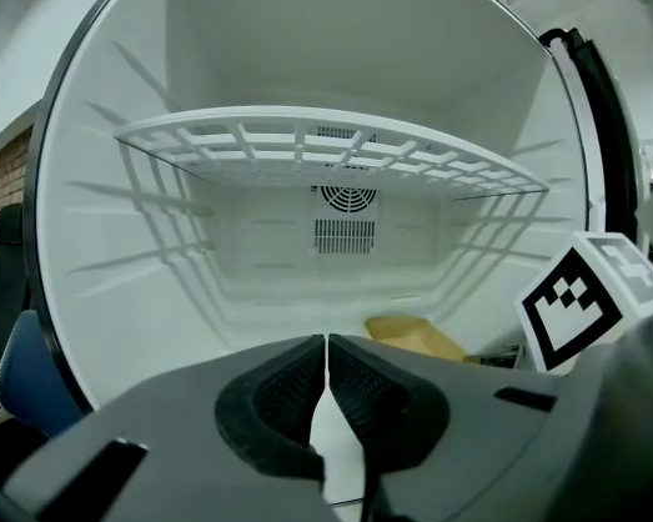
(1) Say which is more distant from the camera: the surface at 407,274 or the surface at 215,276.
A. the surface at 407,274 B. the surface at 215,276
Solution: A
(2) How far off is the surface at 211,335 from whoever took this picture?
A. 0.31 m B. 0.21 m
Solution: B
(3) Please compare the surface at 360,408 and the surface at 242,264 and say which is nearer to the camera.
A. the surface at 242,264 B. the surface at 360,408
Solution: B
(4) Can you tell how far the surface at 174,174 is from the camera?
A. 0.56 m B. 0.26 m C. 1.21 m D. 0.12 m
Solution: D
(5) How far from the camera would you say the surface at 447,225 is?
A. 1.14 m B. 0.14 m C. 0.28 m D. 0.57 m
Solution: C
